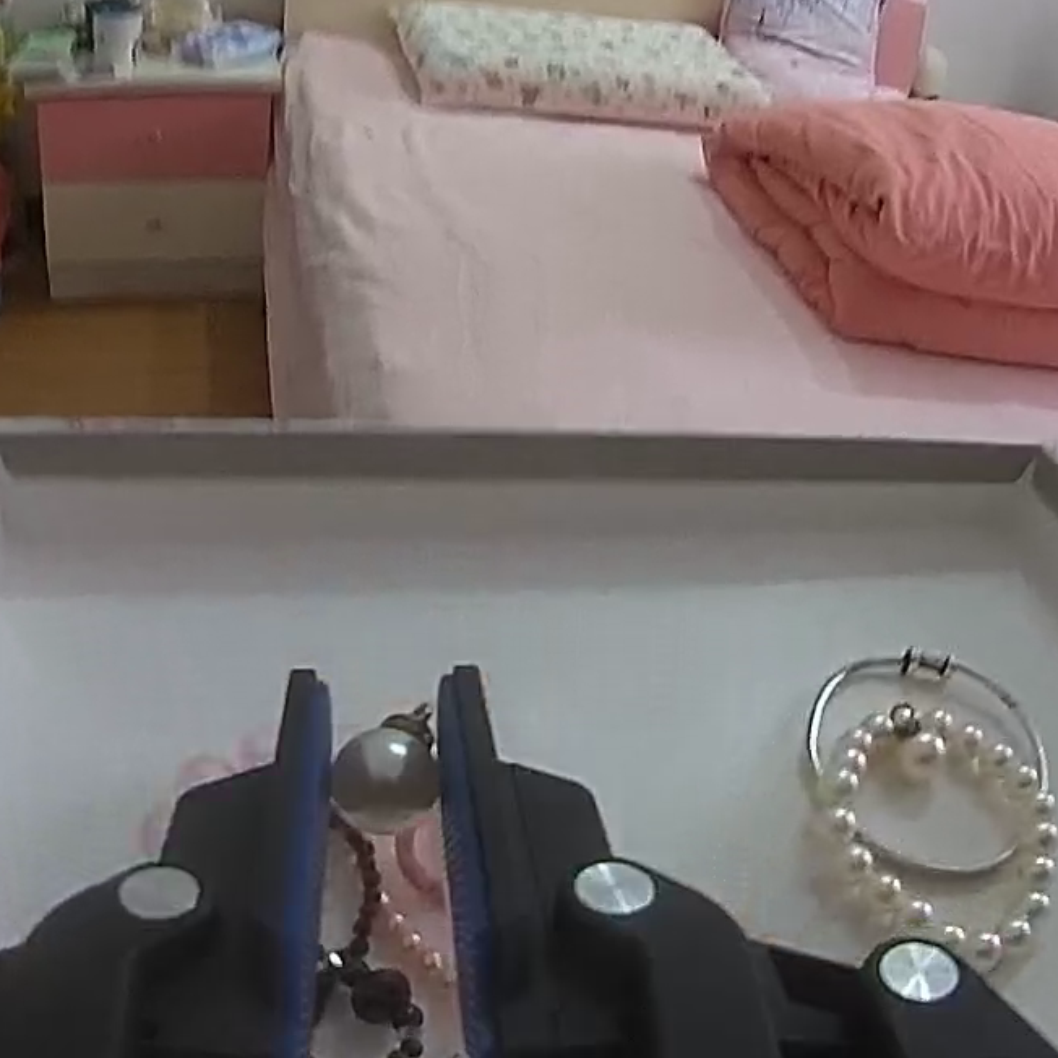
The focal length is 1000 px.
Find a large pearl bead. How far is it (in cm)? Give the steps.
Location: (385, 781)
Edges: (354, 738), (411, 821)
Apparent size = sqrt((411 - 354)^2 + (821 - 738)^2) = 101 px
Real size: about 1.3 cm
Depth = focal length * real size / apparent size = 1000 * 1.3 / 101 = 12.9 cm
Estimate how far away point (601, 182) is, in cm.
139.4
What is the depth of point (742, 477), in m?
0.274
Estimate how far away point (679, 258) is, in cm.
121.9
